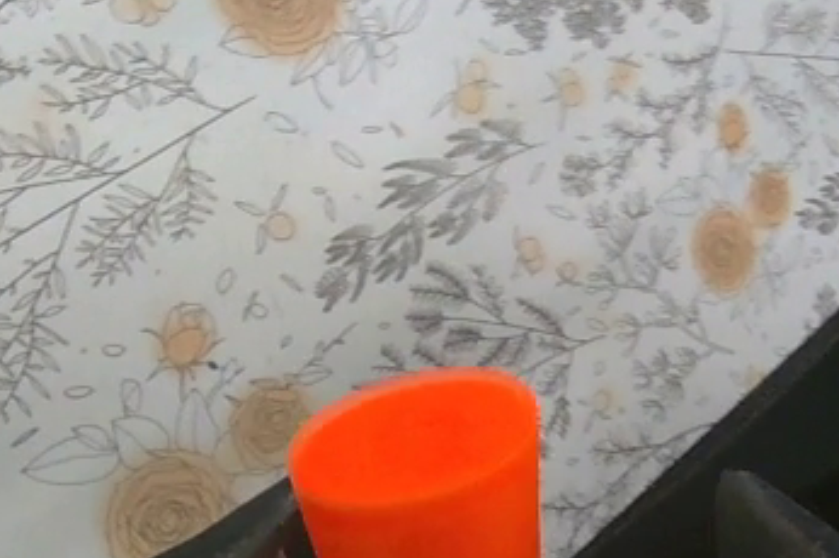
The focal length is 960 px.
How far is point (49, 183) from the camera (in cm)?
26.8
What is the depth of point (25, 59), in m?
0.263
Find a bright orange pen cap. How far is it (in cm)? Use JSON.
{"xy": [413, 474], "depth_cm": 10.0}
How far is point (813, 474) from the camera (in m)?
0.148
